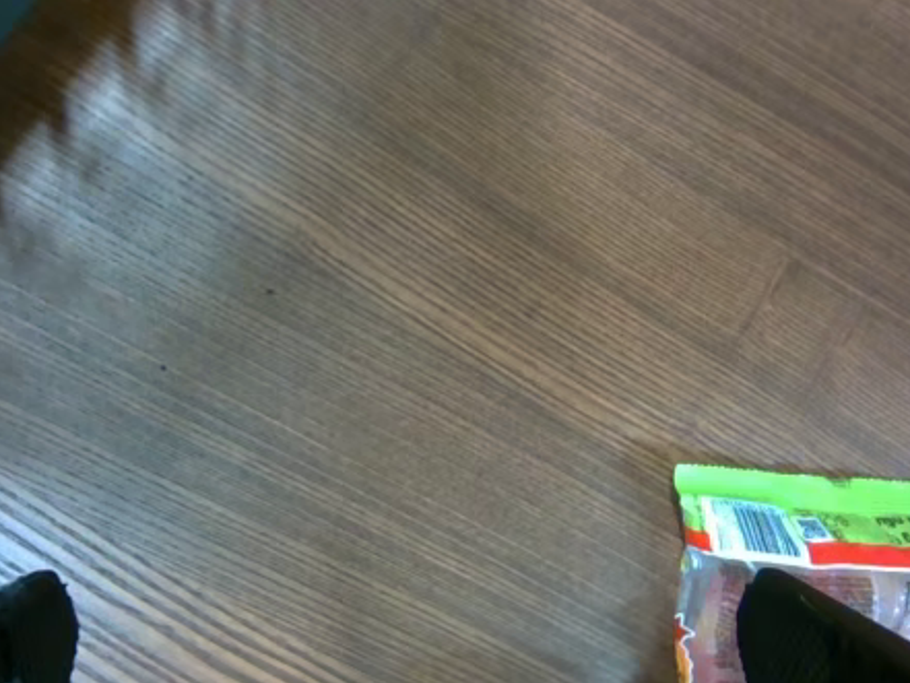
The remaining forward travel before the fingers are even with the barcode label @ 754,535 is 13.1 centimeters.
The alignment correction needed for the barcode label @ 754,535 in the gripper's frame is 13.2 centimeters right and 9.6 centimeters down.
